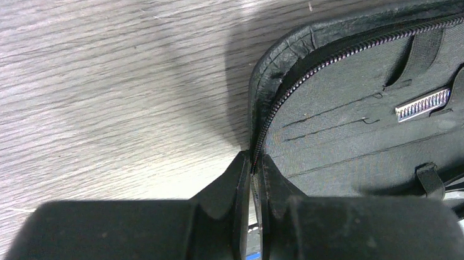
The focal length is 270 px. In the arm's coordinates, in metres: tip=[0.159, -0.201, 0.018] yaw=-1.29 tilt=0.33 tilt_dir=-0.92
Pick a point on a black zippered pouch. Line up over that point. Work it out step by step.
Black zippered pouch: pixel (388, 85)
Going straight down, the gripper lands at: (247, 146)
Offset right in the image ~ 0.072 m
Offset up in the image ~ 0.036 m
Image right, in the arm's axes = (cos(yaw), sin(yaw)) = (cos(-1.29), sin(-1.29)) = (0.277, -0.961)
Image up, in the arm's axes = (-sin(yaw), cos(yaw)) = (0.961, 0.277)
Move = offset right * image right + offset up * image up = 0.072 * (0.277, -0.961) + 0.036 * (0.961, 0.277) = (0.055, -0.059) m
Target = tip + move = (0.159, -0.201) + (0.055, -0.059) = (0.214, -0.260) m
Distance to move = sqrt(0.055**2 + (-0.059)**2) = 0.081 m
Already lined up (within 0.02 m)? 0.081 >= 0.02, so no
